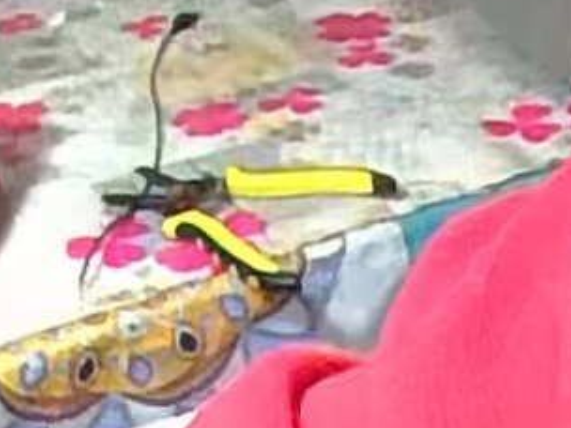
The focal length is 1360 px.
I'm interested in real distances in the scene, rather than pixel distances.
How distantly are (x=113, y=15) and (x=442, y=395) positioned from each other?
838 millimetres

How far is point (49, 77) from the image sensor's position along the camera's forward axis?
982 mm

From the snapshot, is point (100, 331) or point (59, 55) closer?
point (100, 331)

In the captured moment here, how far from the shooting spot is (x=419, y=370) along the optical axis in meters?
0.284

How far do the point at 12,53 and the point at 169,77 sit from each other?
147 millimetres

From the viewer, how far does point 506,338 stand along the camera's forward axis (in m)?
0.268

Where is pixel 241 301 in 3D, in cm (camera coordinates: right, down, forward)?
(-2.4, 4.7, 73.3)

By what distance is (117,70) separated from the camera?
3.254ft

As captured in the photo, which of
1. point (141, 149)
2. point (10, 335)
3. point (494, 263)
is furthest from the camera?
point (141, 149)

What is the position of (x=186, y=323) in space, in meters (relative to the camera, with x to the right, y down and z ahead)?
(-0.053, 0.058, 0.726)

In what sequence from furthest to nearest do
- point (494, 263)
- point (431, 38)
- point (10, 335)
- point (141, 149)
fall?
point (431, 38) → point (141, 149) → point (10, 335) → point (494, 263)

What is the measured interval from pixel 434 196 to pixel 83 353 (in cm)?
22.5

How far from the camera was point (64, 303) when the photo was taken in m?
0.727

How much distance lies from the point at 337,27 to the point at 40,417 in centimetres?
43.1

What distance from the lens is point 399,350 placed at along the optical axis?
29.5 cm

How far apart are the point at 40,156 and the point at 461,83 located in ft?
0.932

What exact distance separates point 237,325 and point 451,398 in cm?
46.4

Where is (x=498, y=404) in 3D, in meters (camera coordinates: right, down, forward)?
(0.040, 0.036, 0.264)

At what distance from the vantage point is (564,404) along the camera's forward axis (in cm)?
25.4

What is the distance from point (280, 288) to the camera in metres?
0.738

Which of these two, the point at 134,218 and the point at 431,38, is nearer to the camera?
the point at 134,218

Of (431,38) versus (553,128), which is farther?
(431,38)

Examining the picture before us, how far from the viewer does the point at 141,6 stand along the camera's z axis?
1095 millimetres
